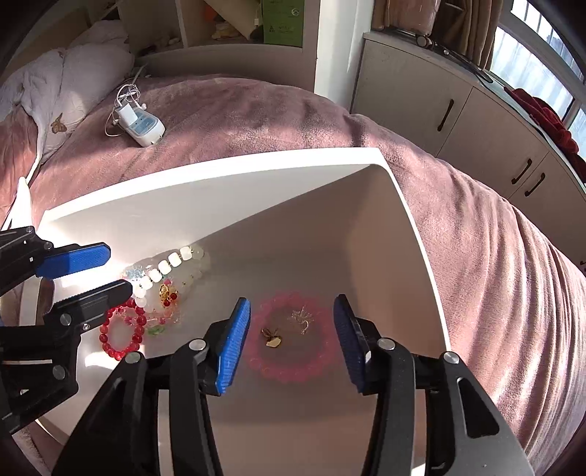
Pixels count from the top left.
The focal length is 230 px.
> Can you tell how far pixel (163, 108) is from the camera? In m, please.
It's 0.330 m away.
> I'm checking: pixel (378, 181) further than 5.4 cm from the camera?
Yes.
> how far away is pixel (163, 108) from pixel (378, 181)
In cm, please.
approx 43.3 cm
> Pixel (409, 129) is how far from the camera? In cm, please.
Roughly 63.2 cm from the viewpoint.
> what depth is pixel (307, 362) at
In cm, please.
I'd estimate 15.6 cm.
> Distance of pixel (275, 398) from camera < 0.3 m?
Yes.
